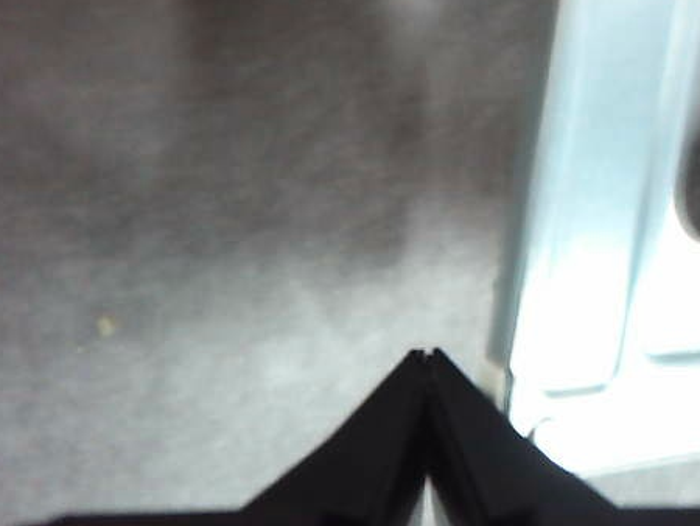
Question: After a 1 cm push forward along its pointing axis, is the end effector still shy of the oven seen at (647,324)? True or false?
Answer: true

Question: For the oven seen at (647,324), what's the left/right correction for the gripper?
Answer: 4.4 cm right

